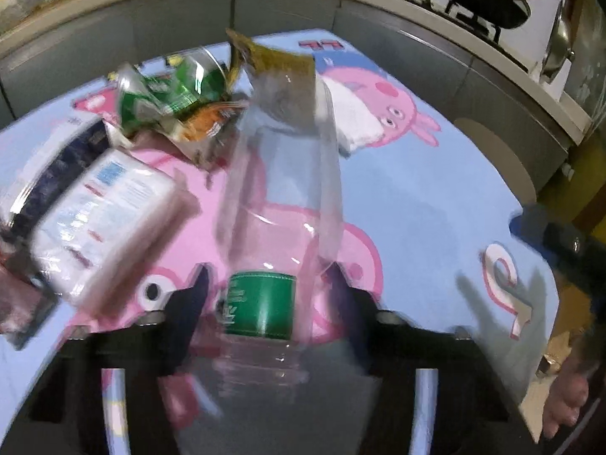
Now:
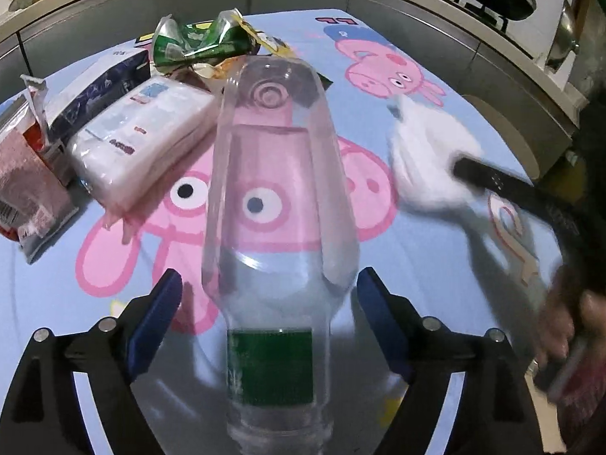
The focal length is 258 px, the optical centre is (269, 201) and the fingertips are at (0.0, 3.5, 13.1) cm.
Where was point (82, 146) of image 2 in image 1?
[42, 252]
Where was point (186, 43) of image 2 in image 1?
[153, 97]
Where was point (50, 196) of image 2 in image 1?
[23, 297]
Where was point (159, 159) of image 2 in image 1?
[120, 266]
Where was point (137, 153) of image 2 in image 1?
[96, 267]
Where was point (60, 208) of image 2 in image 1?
[35, 305]
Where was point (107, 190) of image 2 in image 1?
[74, 301]
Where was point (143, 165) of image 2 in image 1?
[103, 278]
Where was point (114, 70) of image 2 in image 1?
[69, 149]
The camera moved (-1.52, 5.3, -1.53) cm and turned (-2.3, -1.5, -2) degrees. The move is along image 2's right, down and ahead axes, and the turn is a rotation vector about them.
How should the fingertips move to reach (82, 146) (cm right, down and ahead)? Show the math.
Match in image 1: (42, 252)
Lens distortion: too large to triangulate
Depth by eye ≈ 12.2 cm
Right of the camera ≈ -11.2 cm
Down from the camera ≈ -3.3 cm
Offset = (right, down, depth) - fingertips = (-11.2, -3.3, 12.2) - (0.0, 3.5, 13.1) = (-11.2, -6.8, -0.9) cm
Between the fingers? no
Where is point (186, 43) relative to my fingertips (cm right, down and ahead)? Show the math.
Match in image 1: (153, 97)
Lens distortion: too large to triangulate
Depth by eye ≈ 20.7 cm
Right of the camera ≈ -8.1 cm
Down from the camera ≈ -15.3 cm
Offset = (right, down, depth) - fingertips = (-8.1, -15.3, 20.7) - (0.0, 3.5, 13.1) = (-8.1, -18.8, 7.6) cm
Between the fingers? no
